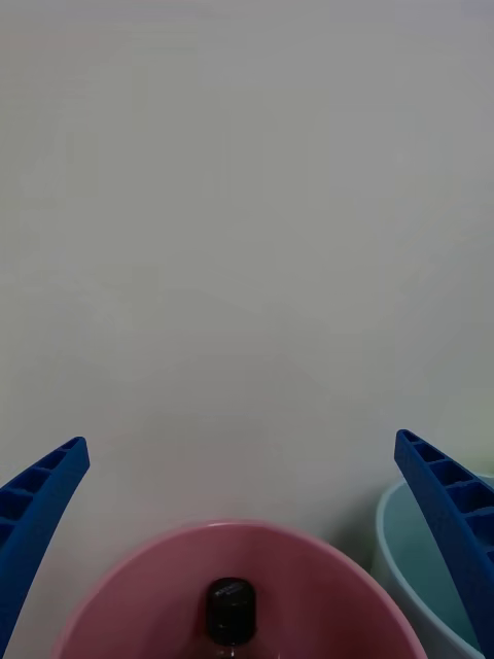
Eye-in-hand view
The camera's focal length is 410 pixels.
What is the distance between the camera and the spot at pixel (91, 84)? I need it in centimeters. 17.8 cm
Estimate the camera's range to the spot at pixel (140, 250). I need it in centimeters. 19.6 cm
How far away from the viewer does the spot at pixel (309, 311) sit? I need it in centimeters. 23.8 cm
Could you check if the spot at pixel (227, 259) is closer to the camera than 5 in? no
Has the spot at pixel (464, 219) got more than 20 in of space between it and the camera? no
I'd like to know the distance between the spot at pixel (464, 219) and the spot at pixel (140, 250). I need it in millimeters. 203 mm
